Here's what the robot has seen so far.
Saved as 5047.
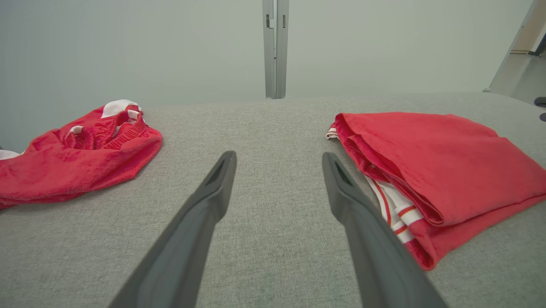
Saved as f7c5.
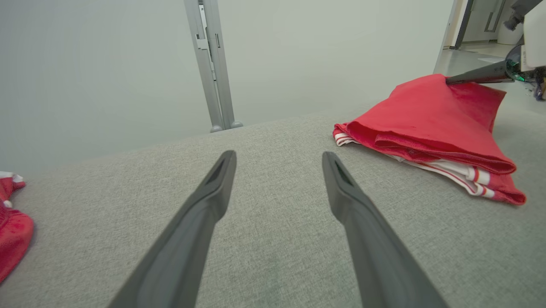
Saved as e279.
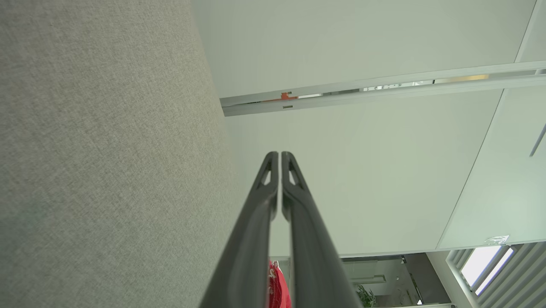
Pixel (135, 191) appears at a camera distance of 7.2 inches.
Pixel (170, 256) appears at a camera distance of 8.7 inches.
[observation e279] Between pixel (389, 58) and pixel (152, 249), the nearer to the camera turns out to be pixel (152, 249).
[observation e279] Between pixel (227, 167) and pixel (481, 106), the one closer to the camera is pixel (227, 167).
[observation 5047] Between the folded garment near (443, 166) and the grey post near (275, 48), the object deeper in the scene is the grey post.
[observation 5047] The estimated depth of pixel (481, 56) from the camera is 31.1 inches.
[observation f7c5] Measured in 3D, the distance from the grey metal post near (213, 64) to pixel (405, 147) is 20.9 inches.
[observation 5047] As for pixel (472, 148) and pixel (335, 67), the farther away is pixel (335, 67).
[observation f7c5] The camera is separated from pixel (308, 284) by 5.5 inches.
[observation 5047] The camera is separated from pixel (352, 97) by 17.6 inches.
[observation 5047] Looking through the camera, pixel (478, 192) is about 7.4 inches away.
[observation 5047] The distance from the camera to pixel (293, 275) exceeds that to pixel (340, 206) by 3.0 inches.
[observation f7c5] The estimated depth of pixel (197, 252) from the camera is 2.5 inches.
